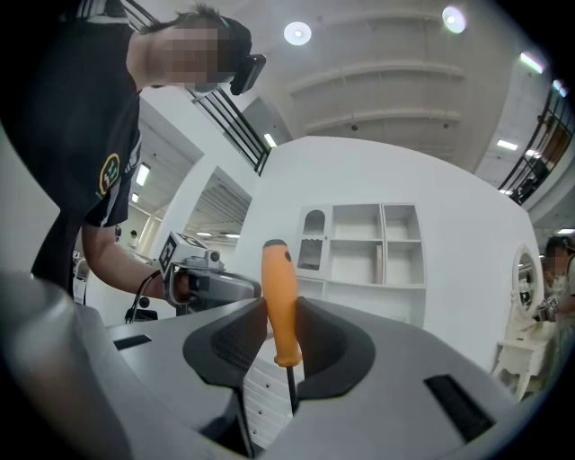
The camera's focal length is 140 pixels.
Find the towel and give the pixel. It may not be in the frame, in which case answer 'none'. none
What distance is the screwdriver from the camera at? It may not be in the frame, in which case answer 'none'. 0.10 meters
